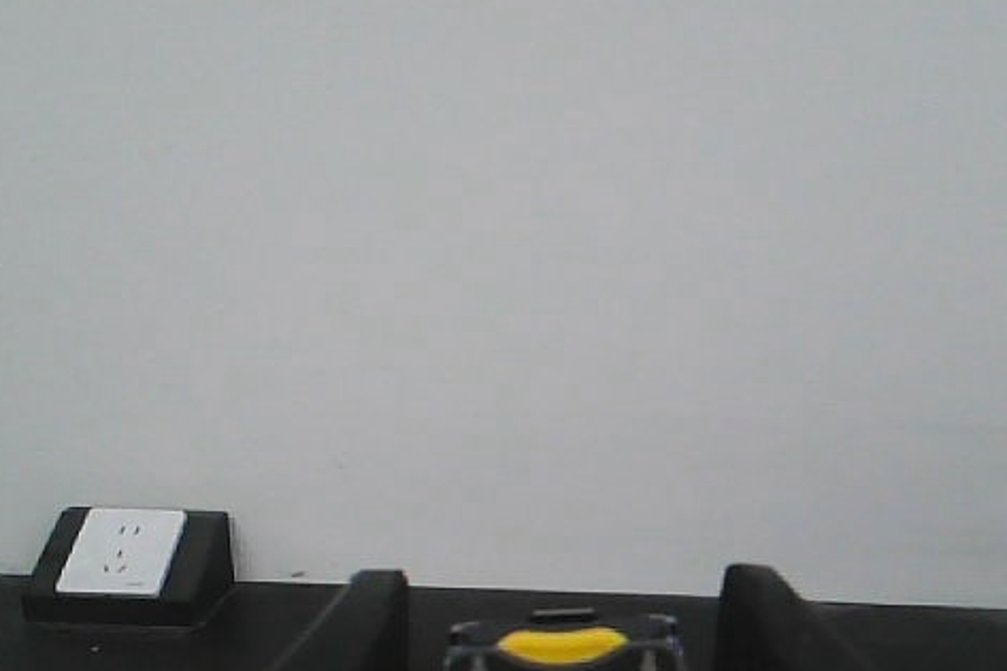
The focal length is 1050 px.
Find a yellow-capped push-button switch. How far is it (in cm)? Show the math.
Location: (590, 642)
Opposite edges: (503, 649), (626, 643)
Apparent size = sqrt((626 - 503)**2 + (649 - 643)**2) = 123 px
Physical size ~ 1.3 cm
Distance = focal length * physical size / apparent size = 1050 * 1.3 / 123 = 11.1 cm
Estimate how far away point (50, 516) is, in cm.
96.4
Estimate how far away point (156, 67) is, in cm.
82.9
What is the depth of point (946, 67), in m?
0.807
